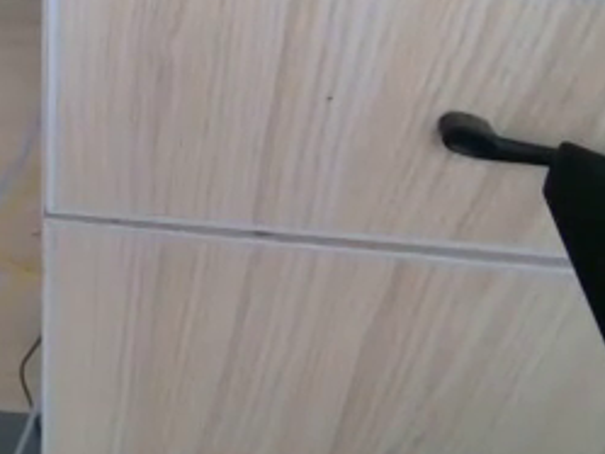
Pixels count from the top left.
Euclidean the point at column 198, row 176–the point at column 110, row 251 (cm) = 6.1
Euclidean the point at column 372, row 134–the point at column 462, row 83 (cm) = 4.1
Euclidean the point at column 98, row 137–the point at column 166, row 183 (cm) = 3.8
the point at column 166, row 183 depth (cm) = 34.4
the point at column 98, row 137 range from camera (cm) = 32.4
